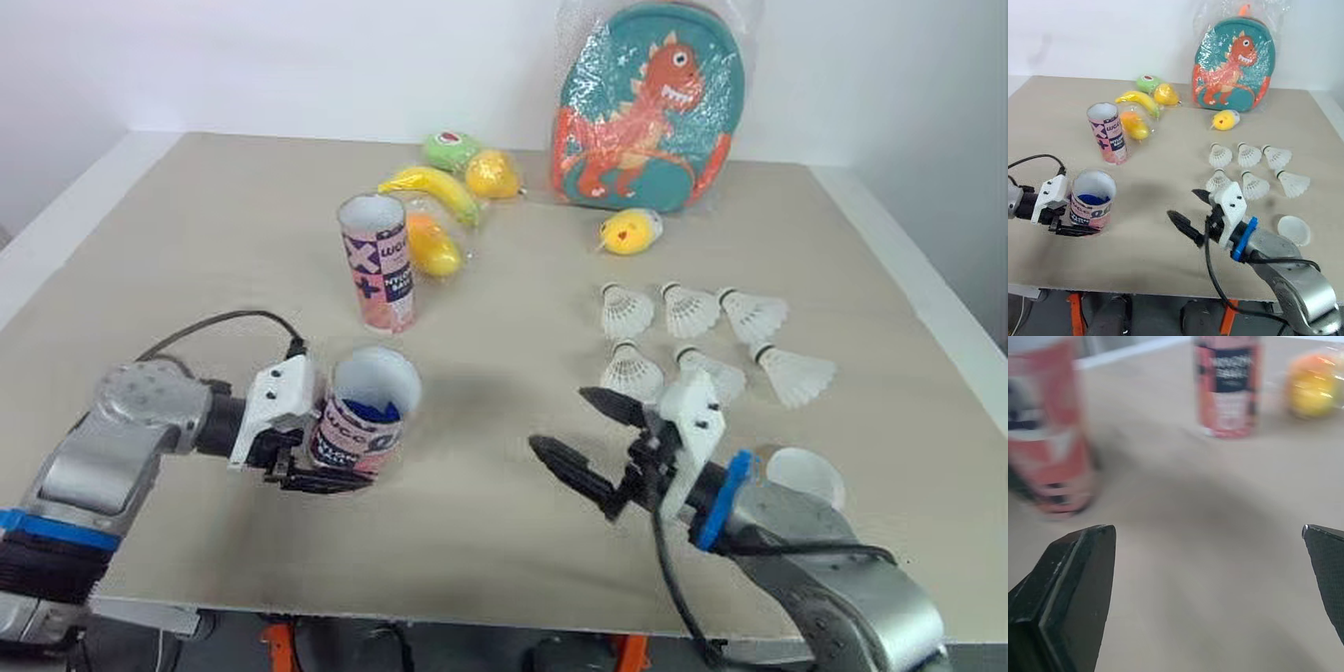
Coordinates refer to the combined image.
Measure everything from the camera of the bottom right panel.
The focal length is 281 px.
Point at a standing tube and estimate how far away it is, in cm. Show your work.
Position in the image: (1227, 386)
Edges: (1198, 387), (1258, 387)
Size in the image = 1258 - 1198 = 60 px
Actual size ≈ 6.6 cm
Distance = focal length * actual size / size in the image = 281 * 6.6 / 60 = 30.9 cm
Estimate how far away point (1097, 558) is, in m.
0.077
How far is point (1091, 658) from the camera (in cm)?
6.9
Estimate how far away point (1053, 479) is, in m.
0.209
